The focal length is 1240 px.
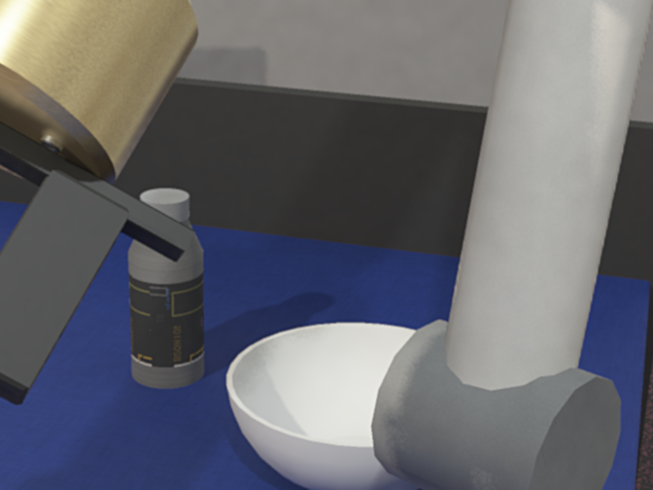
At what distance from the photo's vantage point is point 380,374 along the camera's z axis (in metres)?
0.76

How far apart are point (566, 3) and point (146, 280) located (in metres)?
0.41

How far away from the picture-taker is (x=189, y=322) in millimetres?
787

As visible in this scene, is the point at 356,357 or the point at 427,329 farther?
the point at 356,357

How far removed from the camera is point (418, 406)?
1.547ft

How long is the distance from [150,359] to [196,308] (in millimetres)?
44

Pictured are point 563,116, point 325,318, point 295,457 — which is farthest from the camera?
point 325,318

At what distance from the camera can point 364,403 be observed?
2.475 ft

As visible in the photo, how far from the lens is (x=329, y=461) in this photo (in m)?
0.63

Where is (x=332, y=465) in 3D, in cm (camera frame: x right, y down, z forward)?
(0.3, 11.2, 63.1)

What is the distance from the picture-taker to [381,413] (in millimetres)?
483

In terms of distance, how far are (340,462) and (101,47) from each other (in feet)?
1.30

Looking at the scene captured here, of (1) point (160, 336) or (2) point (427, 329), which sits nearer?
(2) point (427, 329)

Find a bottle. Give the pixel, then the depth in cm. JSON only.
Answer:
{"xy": [167, 304], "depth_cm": 77.6}

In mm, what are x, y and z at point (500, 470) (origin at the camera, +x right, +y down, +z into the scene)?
(63, 81, 449)

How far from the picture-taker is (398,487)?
0.65 metres

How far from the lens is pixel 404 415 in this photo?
0.48 meters

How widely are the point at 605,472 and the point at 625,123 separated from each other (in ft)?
0.46
